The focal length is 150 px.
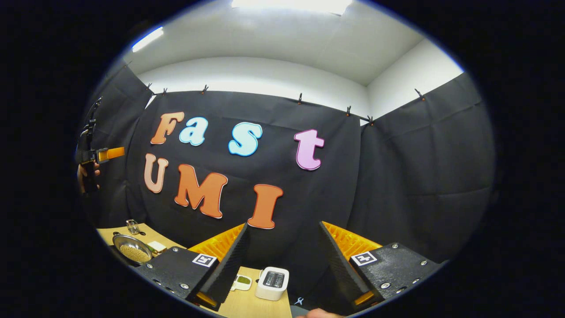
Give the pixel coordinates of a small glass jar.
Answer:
[132, 226]

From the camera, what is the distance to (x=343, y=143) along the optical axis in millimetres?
602

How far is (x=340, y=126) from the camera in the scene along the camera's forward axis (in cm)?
60.8

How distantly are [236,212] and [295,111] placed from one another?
0.579 m

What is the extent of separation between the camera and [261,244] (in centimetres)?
59.8

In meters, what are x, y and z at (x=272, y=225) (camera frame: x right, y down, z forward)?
(-0.038, 0.264, 0.601)

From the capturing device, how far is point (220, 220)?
608 millimetres

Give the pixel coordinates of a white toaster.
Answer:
(272, 282)

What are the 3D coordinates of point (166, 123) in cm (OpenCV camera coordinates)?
(-68.6, -33.4, 62.1)

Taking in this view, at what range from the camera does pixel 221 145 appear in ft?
2.014

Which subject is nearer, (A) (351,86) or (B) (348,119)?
(B) (348,119)

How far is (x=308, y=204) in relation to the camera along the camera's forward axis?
596 mm

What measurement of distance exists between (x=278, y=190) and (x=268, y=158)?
159 mm

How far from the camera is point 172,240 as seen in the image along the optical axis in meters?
0.620

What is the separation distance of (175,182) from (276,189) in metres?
0.527

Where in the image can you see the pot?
(131,248)

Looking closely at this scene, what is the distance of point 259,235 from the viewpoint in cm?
59.9

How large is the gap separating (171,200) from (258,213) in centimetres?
49.7

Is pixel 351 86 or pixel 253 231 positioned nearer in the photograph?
pixel 253 231

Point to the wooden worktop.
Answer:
(247, 304)
